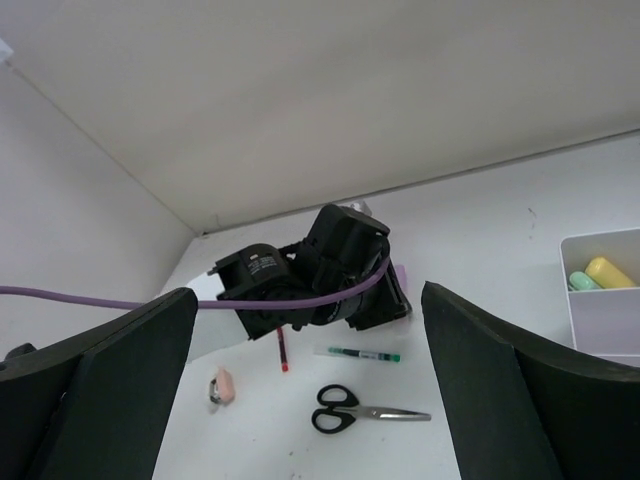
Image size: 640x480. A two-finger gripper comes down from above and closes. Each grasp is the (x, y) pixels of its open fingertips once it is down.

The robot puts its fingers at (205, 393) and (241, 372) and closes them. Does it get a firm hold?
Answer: Yes

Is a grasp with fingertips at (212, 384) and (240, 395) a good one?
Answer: Yes

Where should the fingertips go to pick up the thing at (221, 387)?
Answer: [[204, 399], [242, 376]]

